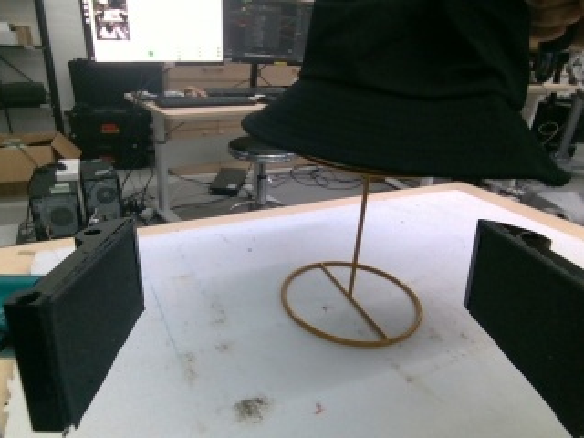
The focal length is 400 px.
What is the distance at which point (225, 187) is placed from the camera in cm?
253.4

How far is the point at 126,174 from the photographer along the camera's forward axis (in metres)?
2.78

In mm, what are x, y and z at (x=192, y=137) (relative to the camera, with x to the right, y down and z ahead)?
(-718, -583, 2805)

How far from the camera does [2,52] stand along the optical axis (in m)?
2.60

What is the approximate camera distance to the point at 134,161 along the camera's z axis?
2.87m

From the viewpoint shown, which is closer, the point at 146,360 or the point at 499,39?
the point at 499,39

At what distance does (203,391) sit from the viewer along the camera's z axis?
33.1 cm

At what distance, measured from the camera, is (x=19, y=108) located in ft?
8.94

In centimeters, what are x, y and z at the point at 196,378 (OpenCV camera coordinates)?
(-8.4, 14.0, 34.2)

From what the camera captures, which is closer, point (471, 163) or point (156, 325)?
point (471, 163)

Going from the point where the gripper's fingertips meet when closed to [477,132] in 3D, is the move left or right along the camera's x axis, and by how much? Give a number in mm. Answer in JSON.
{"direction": "right", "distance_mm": 117}

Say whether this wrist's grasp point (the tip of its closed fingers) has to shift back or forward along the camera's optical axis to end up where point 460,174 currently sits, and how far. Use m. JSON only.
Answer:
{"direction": "forward", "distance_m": 0.137}

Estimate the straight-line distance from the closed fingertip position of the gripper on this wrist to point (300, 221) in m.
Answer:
0.55

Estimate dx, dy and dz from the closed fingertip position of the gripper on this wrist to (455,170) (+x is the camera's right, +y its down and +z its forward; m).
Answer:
(0.099, -0.038, 0.139)

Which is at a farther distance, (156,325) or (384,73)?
(156,325)

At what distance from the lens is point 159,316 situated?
0.41 m

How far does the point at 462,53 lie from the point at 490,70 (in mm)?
22

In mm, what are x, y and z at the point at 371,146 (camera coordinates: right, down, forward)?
(53, -49, 272)

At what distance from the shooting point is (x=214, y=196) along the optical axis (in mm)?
2525

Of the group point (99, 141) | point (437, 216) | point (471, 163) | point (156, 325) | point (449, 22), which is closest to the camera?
point (471, 163)

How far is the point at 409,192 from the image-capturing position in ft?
2.73

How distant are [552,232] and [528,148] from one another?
52.6cm

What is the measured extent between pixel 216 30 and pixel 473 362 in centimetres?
183.6

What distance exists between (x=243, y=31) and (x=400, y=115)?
190.1 cm

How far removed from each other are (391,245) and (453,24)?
37.3cm

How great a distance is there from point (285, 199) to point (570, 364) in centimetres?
243.6

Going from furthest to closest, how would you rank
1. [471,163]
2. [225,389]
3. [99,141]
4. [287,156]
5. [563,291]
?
1. [99,141]
2. [287,156]
3. [225,389]
4. [471,163]
5. [563,291]
